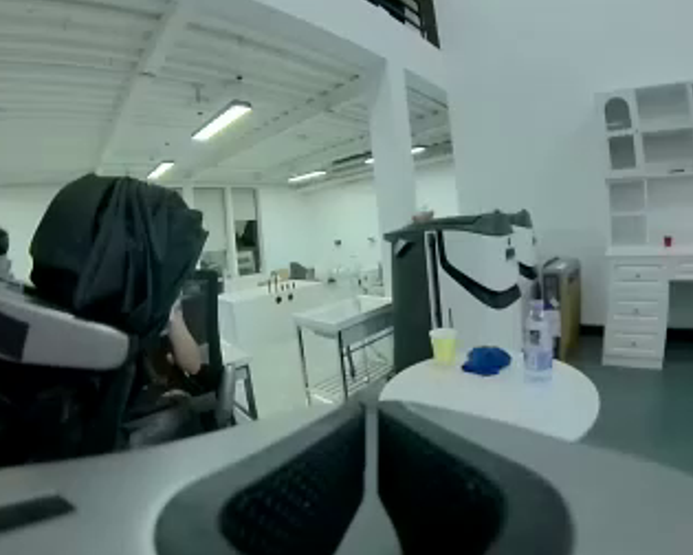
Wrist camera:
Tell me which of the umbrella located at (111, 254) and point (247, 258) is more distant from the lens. point (247, 258)
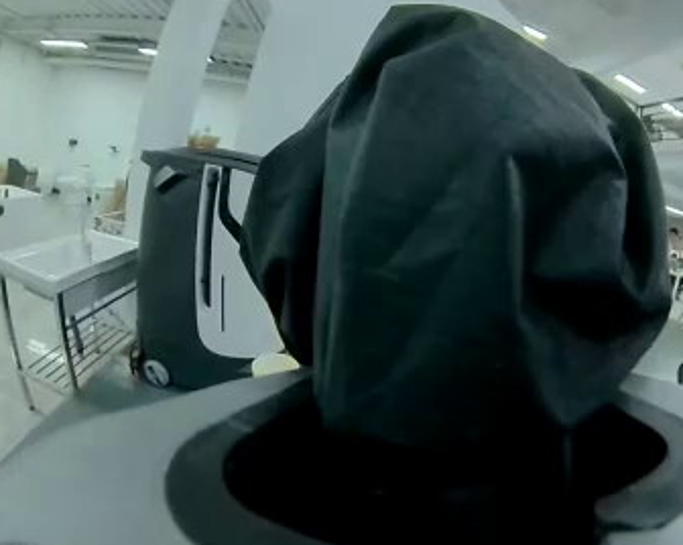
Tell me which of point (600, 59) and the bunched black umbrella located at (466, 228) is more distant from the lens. point (600, 59)
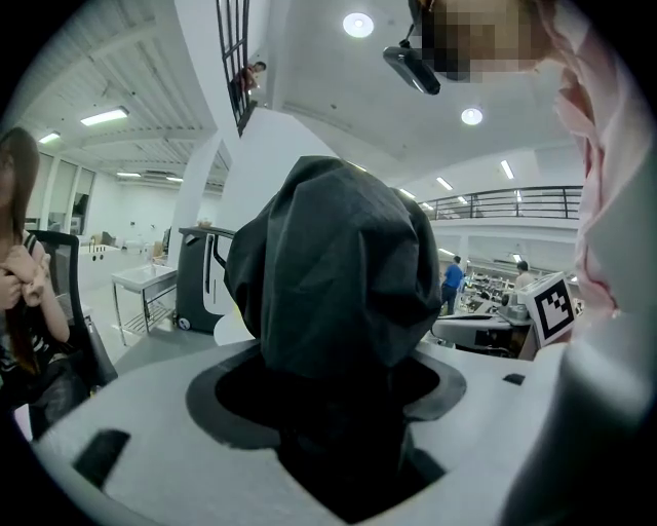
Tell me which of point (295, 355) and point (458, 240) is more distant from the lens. point (458, 240)
